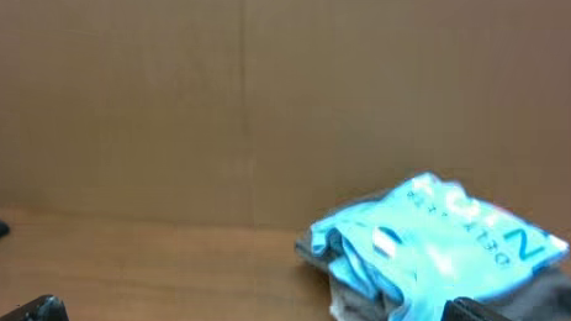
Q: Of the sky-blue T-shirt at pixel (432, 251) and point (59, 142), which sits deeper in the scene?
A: Point (59, 142).
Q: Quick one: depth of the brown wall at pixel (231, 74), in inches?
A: 22.7 in.
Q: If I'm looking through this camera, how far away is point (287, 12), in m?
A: 0.534 m.
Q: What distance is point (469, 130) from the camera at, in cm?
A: 58.8 cm.
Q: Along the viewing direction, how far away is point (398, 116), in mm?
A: 586 mm.
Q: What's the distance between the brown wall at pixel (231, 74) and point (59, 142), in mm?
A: 328 mm.
